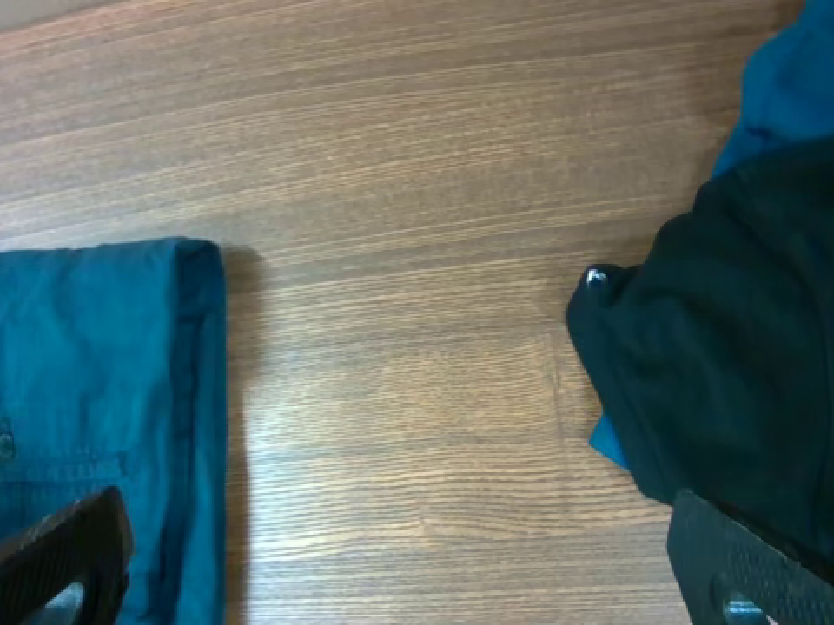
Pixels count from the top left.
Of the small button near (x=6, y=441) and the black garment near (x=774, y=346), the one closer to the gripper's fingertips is the black garment.
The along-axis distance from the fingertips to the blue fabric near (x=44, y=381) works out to 18.2cm.
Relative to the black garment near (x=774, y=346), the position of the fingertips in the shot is lower.
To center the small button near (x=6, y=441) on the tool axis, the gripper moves 22.1cm left and 12.0cm down.
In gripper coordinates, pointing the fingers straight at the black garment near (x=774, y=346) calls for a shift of 16.9cm right and 5.4cm down.
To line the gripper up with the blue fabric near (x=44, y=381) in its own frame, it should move 19.7cm left and 8.7cm down.
